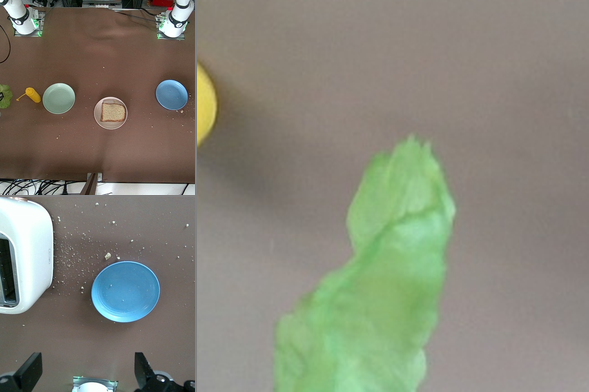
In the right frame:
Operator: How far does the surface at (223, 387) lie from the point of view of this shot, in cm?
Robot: 44.0 cm
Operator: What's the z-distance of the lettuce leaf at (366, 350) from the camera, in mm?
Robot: 145 mm
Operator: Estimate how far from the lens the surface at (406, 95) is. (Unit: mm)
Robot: 307 mm
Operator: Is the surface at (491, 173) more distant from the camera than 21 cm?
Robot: Yes
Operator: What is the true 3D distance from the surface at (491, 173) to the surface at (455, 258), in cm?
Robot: 5.4 cm
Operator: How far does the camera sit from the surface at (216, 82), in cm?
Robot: 32.1 cm
